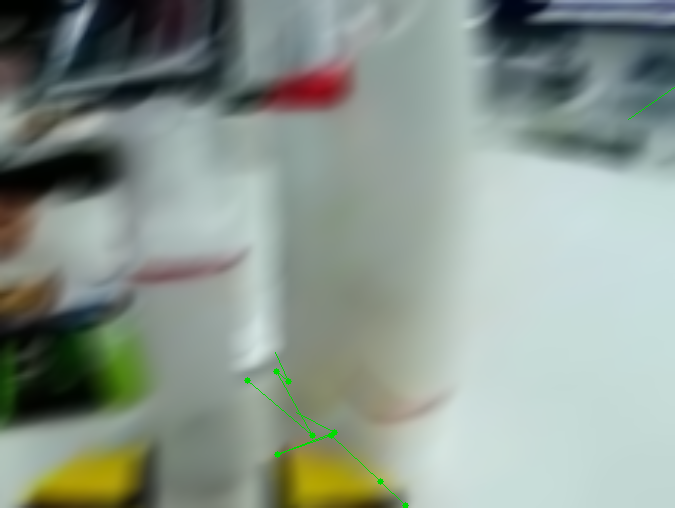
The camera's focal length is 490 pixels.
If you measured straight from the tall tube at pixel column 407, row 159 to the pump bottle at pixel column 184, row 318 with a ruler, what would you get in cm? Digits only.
7.2
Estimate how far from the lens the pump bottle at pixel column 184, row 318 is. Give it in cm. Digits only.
12.2
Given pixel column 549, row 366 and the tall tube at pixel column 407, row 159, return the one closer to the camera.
tall tube at pixel column 407, row 159
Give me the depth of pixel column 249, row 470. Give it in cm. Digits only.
15.5
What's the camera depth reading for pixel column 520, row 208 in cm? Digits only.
52.8
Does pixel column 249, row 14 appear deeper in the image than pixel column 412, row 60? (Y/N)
Y.
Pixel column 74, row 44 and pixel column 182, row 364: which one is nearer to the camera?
pixel column 182, row 364
